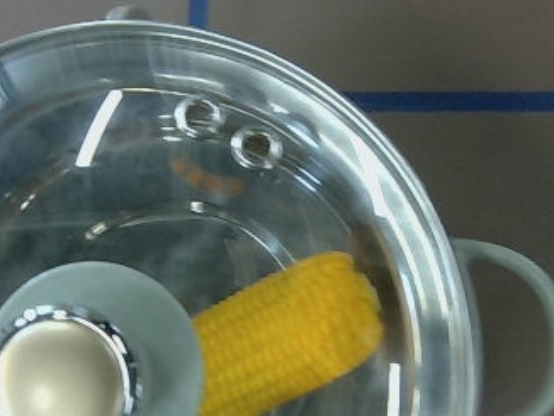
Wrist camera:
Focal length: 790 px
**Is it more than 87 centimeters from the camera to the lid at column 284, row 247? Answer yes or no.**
no

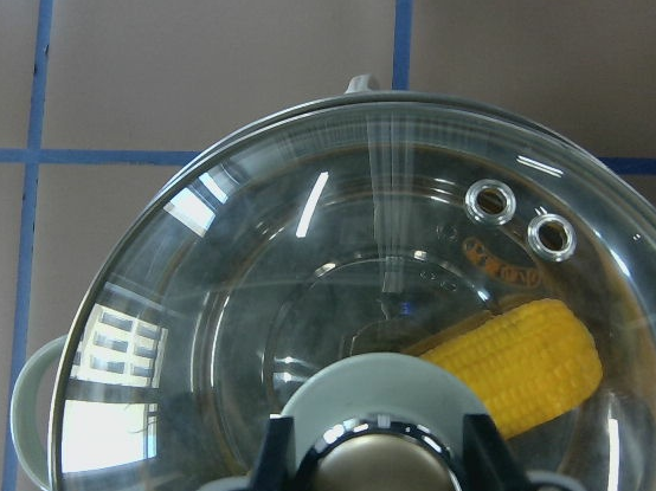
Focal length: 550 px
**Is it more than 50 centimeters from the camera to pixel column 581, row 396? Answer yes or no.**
no

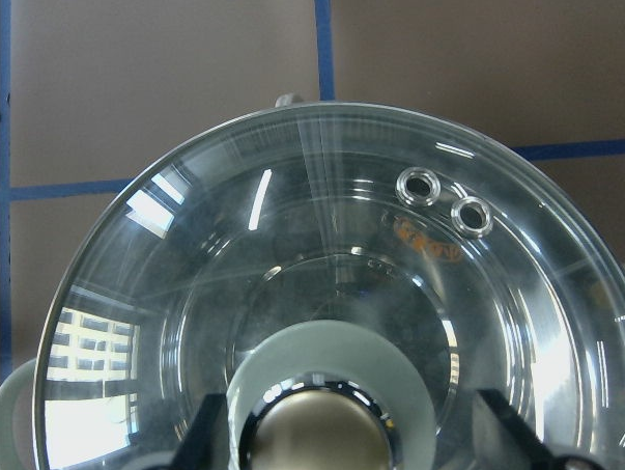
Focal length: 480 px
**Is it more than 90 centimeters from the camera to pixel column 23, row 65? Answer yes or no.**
no

